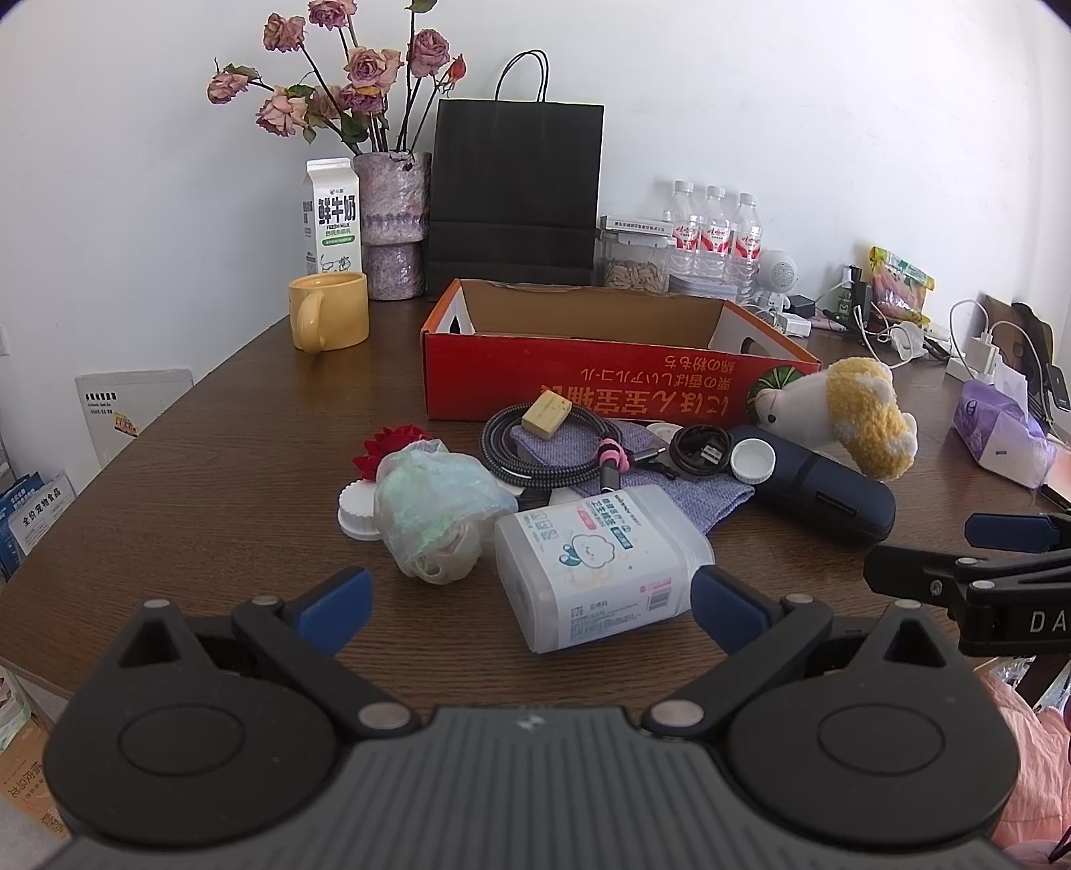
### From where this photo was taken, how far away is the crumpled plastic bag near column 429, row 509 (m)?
Roughly 0.21 m.

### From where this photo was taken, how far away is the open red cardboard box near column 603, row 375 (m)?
Roughly 0.37 m.

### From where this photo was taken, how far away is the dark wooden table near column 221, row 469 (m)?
Roughly 0.31 m.

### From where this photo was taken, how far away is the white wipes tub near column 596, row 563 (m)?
Roughly 0.20 m.

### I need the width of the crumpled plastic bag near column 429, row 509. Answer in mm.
Roughly 59 mm.

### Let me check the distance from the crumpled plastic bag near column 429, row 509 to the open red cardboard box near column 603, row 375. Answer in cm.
Roughly 20 cm.

